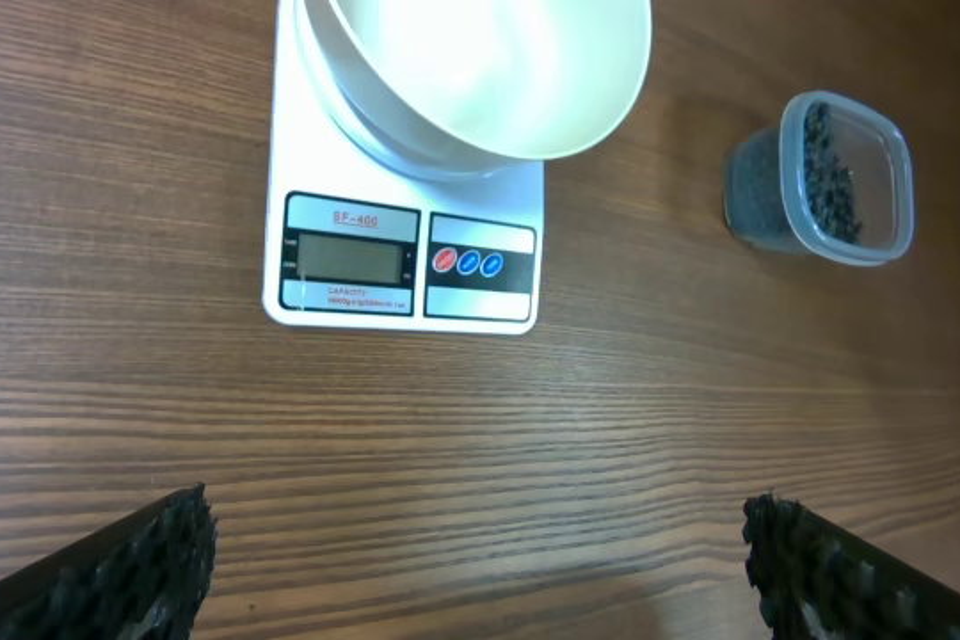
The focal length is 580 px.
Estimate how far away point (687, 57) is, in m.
0.449
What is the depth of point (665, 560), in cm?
40.5
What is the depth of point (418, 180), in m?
0.297
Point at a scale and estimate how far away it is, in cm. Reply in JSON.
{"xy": [408, 240], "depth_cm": 29.7}
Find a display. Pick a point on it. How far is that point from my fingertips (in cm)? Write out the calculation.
Where the fingertips would meet: at (487, 525), depth ~ 9.5 cm
Display: at (336, 258), depth ~ 27.9 cm
Forward = object depth - fingertip depth = 27.9 - 9.5 = 18.4 cm
Right of the fingertips ~ -7.5 cm
Down from the fingertips ~ -6.4 cm
Distance = sqrt(forward**2 + right**2 + down**2) = sqrt(18.4**2 + (-7.5)**2 + (-6.4)**2) = 20.9 cm
